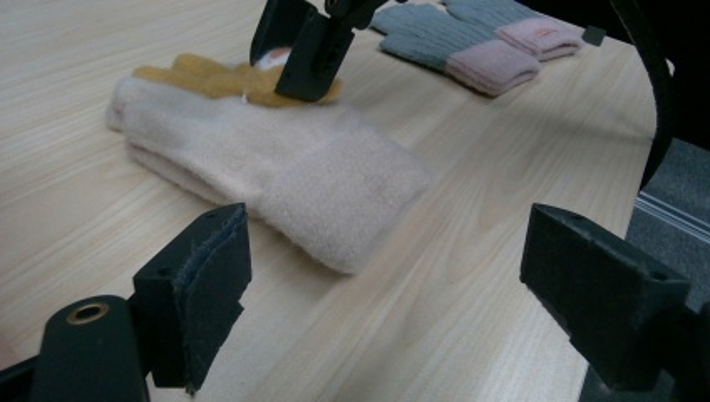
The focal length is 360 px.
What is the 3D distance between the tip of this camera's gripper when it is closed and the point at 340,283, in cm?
7.0

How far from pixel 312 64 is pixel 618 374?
156 mm

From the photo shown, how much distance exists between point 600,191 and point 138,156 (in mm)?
285

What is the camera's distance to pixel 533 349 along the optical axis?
0.162 meters

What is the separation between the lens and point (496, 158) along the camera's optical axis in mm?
245

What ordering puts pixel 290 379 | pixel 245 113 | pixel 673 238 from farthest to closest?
pixel 673 238
pixel 245 113
pixel 290 379

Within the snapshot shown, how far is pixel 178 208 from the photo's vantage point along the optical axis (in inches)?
7.58

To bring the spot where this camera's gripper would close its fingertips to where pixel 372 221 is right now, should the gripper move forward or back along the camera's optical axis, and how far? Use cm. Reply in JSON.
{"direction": "forward", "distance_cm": 5.1}

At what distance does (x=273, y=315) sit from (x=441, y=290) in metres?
0.080

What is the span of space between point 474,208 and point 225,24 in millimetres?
278

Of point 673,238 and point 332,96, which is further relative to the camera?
point 673,238

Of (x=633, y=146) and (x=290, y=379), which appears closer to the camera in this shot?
(x=290, y=379)

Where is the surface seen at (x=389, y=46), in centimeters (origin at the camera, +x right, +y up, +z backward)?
(3.0, 13.8, -32.2)

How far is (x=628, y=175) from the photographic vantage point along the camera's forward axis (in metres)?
0.247

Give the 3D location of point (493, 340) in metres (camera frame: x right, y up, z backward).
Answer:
(0.062, -0.063, -0.162)

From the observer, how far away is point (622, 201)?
0.229 metres

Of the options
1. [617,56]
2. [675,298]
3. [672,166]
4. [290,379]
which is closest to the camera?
[675,298]

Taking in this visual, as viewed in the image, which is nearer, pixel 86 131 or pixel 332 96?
pixel 332 96

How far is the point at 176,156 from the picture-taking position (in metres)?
0.180

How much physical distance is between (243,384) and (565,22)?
485 mm

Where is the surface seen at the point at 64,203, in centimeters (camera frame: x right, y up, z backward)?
(-15.1, -0.1, -18.7)

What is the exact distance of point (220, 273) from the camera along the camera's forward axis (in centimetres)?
7.8

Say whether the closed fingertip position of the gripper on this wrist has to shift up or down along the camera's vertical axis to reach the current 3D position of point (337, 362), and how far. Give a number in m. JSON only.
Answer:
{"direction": "down", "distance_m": 0.059}

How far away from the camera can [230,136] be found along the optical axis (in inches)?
6.94

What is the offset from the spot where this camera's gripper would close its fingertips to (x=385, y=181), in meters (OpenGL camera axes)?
(0.005, 0.017, -0.061)

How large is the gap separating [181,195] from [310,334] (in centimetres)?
10.6

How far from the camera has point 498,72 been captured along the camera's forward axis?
0.936 ft
